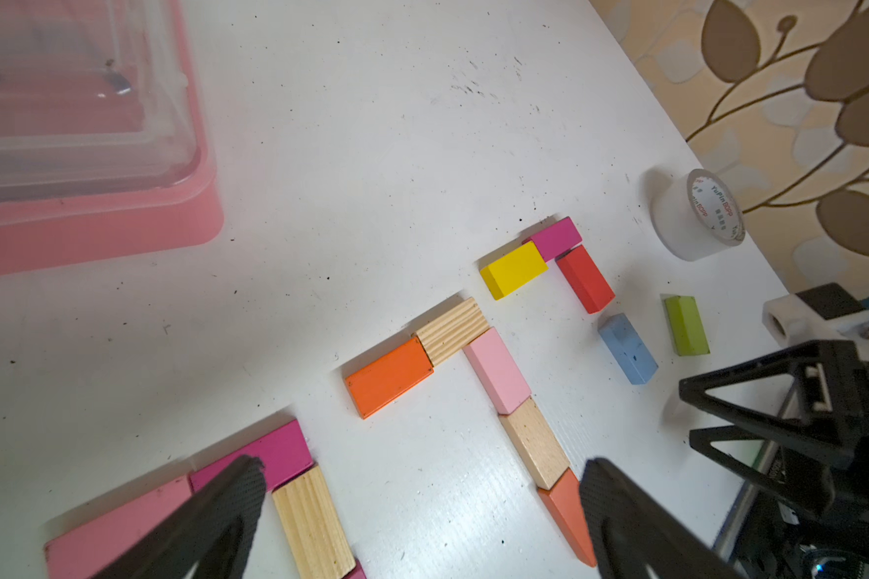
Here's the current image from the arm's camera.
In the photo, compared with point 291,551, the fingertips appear higher.
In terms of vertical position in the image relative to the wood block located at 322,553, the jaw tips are further up.
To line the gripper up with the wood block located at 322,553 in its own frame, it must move 0.129 metres down.
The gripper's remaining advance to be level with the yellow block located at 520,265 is 0.216 metres.
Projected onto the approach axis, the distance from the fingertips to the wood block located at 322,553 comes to 0.044 metres.
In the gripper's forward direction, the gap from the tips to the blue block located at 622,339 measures 0.203 metres.
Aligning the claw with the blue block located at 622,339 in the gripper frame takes 0.192 metres right and 0.100 metres down.
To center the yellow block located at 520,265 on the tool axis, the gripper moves 0.087 metres right and 0.033 metres down.
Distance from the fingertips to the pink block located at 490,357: 0.178 metres.
